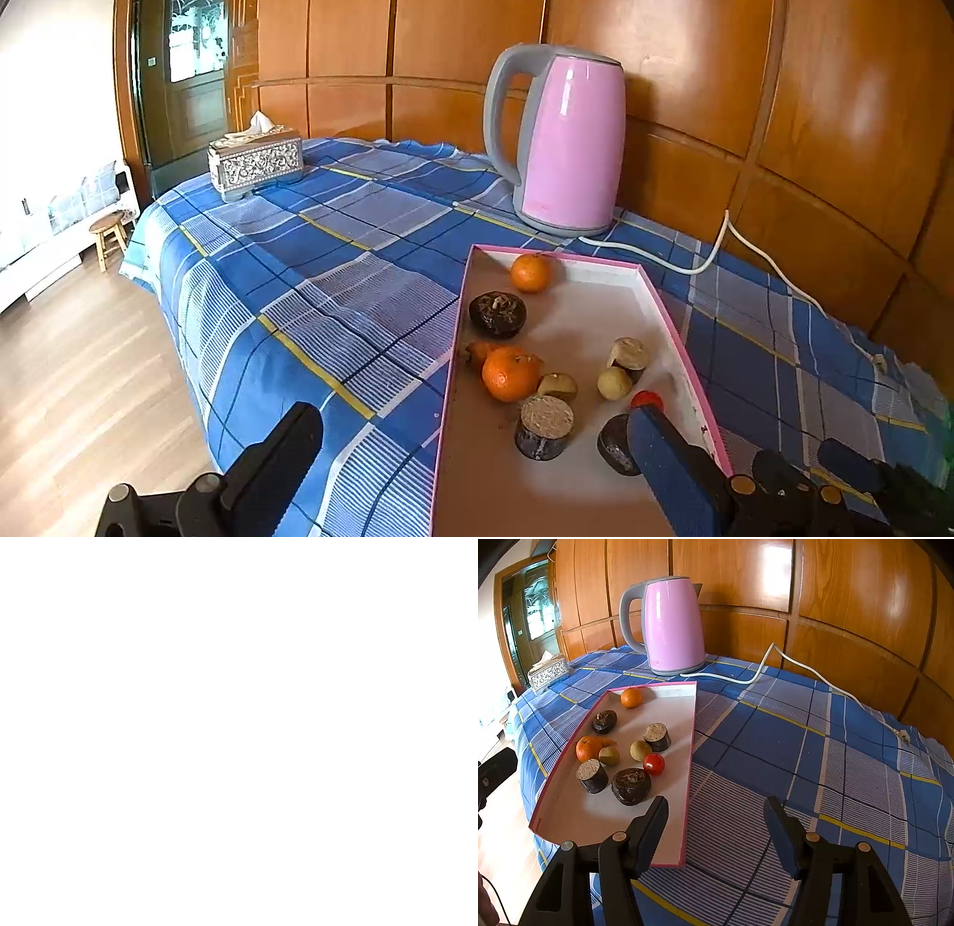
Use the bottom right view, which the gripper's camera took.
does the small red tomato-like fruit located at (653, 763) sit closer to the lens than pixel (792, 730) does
Yes.

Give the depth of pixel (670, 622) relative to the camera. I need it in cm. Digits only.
35

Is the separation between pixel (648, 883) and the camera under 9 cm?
No.

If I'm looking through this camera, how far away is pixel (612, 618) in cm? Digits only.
65

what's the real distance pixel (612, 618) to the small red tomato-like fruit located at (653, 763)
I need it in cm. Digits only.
82

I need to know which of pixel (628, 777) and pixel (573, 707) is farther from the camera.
pixel (573, 707)

